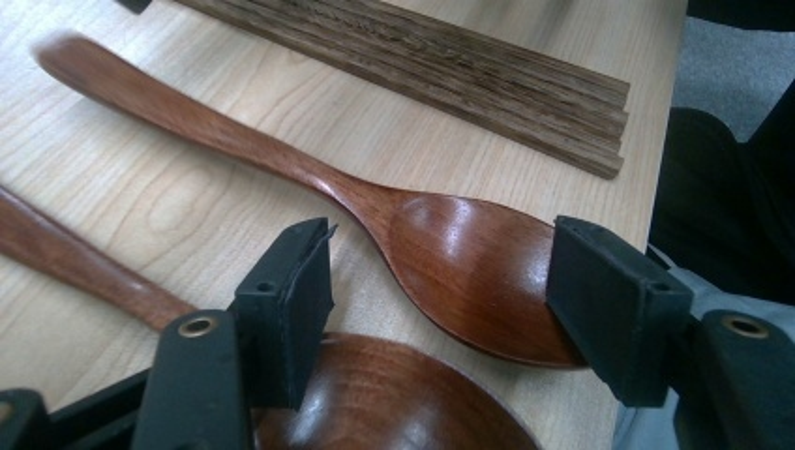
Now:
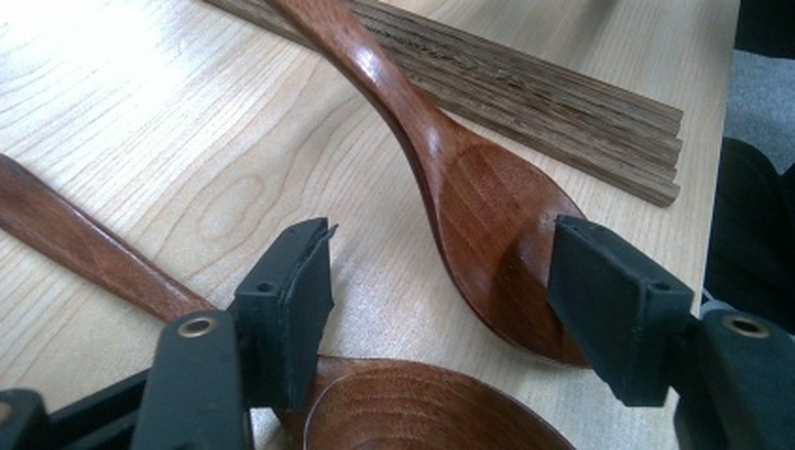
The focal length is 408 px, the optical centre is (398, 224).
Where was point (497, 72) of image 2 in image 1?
[446, 51]
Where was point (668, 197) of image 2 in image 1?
[612, 169]
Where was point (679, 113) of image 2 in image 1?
[627, 86]
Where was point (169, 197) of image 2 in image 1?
[117, 192]
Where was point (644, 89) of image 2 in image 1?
[594, 63]
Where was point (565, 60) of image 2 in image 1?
[517, 37]
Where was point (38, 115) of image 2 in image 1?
out of view
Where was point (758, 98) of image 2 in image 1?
[736, 67]
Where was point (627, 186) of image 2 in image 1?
[573, 160]
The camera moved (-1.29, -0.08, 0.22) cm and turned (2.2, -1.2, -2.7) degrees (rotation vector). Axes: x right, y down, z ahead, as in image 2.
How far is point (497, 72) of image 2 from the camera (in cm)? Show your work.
In image 1: (446, 51)
Lens distortion: small
Without the rotation = (446, 51) rotated by (-2.2, 1.2, 2.7) degrees = (462, 71)
Parallax in x = 462 - 497 = -35 px
Pixels from centre = 462 - 398 = 64 px
Depth = (focal length * move right - pixels from centre * move ahead) / parallax = (408 * (-1.29) - 64 * 0.22) / (-35) = (-526.32 - 14.08) / (-35) = -540.4 / (-35) = 15.4 cm
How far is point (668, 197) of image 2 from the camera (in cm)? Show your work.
In image 1: (612, 169)
Lens distortion: small
Without the rotation = (612, 169) rotated by (-2.2, 1.2, 2.7) degrees = (624, 195)
Parallax in x = 624 - 668 = -44 px
Pixels from centre = 624 - 398 = 226 px
Depth = (focal length * move right - pixels from centre * move ahead) / parallax = (408 * (-1.29) - 226 * 0.22) / (-44) = (-526.32 - 49.72) / (-44) = -576.04 / (-44) = 13.1 cm
